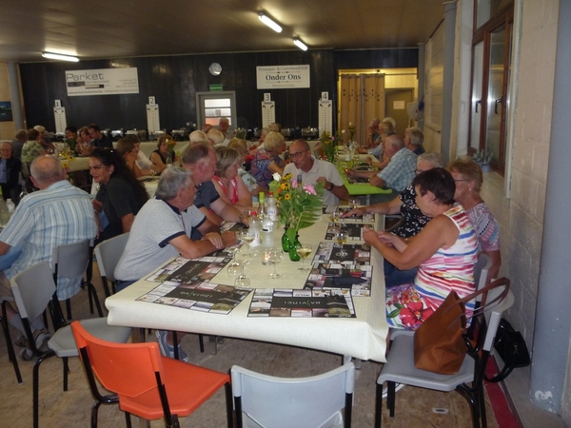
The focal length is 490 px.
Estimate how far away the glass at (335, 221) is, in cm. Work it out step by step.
Endpoints: (335, 210), (335, 233)
Real span ~ 15.0 cm
Apparent span = 233 - 210 = 23 px
Distance = focal length * real span / apparent span = 490 * 15.0 / 23 = 319.6 cm
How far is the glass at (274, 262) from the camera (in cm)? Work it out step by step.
Endpoints: (275, 248), (277, 278)
Real span ~ 14.7 cm
Apparent span = sqrt((277 - 275)**2 + (278 - 248)**2) = 30 px
Distance = focal length * real span / apparent span = 490 * 14.7 / 30 = 240.1 cm
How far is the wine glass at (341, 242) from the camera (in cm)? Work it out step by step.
Endpoints: (342, 230), (340, 256)
Real span ~ 14.0 cm
Apparent span = sqrt((342 - 340)**2 + (256 - 230)**2) = 26 px
Distance = focal length * real span / apparent span = 490 * 14.0 / 26 = 263.8 cm
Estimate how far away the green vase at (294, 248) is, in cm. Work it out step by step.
Endpoints: (295, 233), (294, 261)
Real span ~ 15.0 cm
Apparent span = sqrt((295 - 294)**2 + (261 - 233)**2) = 28 px
Distance = focal length * real span / apparent span = 490 * 15.0 / 28 = 262.5 cm
